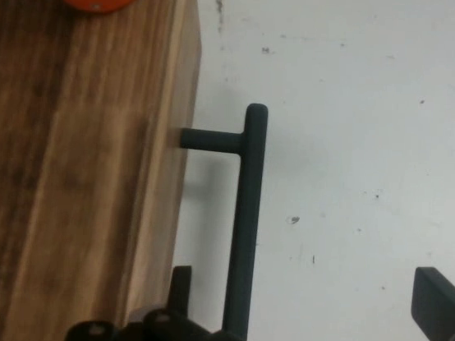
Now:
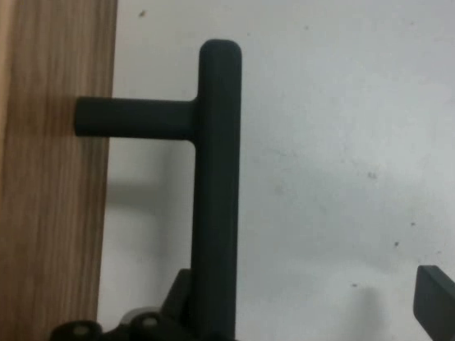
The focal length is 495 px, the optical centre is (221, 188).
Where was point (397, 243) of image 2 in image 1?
out of view
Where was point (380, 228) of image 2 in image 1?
out of view
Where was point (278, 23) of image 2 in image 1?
out of view
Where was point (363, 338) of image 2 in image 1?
out of view
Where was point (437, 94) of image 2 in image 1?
out of view
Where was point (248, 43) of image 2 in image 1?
out of view
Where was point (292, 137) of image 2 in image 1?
out of view
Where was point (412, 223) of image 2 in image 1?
out of view
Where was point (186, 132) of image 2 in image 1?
moved
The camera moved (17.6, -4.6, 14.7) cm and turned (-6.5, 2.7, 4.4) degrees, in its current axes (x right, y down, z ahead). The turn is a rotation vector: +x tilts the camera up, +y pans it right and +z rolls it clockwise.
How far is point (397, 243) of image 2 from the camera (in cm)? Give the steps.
Same point in image 1: out of view, so can't triangulate
Depth ≈ 23.4 cm
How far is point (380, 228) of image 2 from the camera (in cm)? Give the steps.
Same point in image 1: out of view, so can't triangulate
Depth ≈ 23.5 cm
